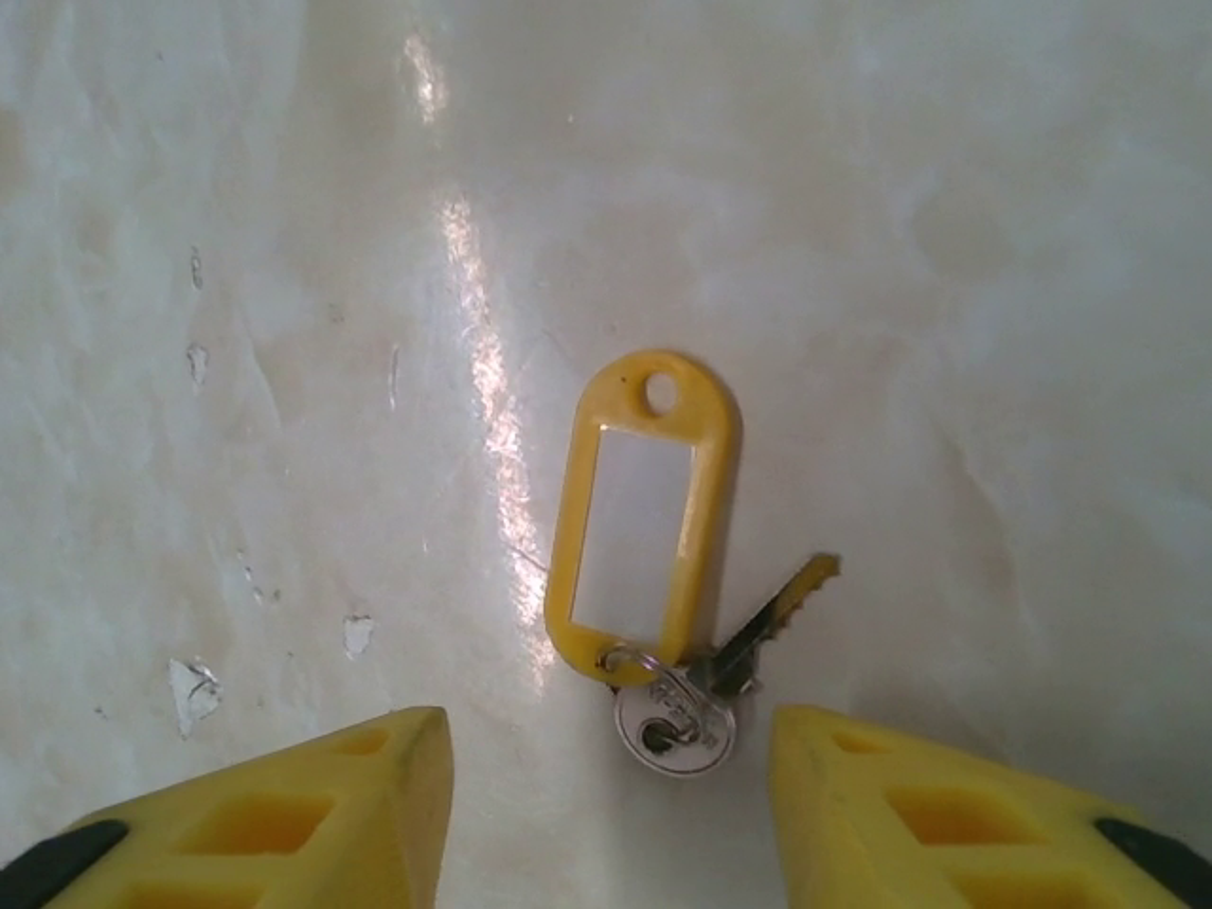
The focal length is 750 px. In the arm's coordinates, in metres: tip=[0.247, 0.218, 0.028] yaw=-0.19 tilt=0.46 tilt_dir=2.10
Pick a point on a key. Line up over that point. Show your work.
Key: pixel (764, 622)
Where the gripper would land: (645, 693)
Error right in the image ≈ 0.017 m
Error up in the image ≈ 0.011 m
Image right, in the arm's axes = (cos(yaw), sin(yaw)) = (cos(-0.19), sin(-0.19)) = (0.982, -0.189)
Image up, in the arm's axes = (-sin(yaw), cos(yaw)) = (0.189, 0.982)
Move = error right * image right + error up * image up = 0.017 * (0.982, -0.189) + 0.011 * (0.189, 0.982) = (0.019, 0.008) m
New position = tip + move = (0.247, 0.218) + (0.019, 0.008) = (0.266, 0.226) m
Length of the move = sqrt(0.019^2 + 0.008^2) = 0.021 m
Lined up before moving (within 0.02 m)? 0.021 >= 0.02, so no
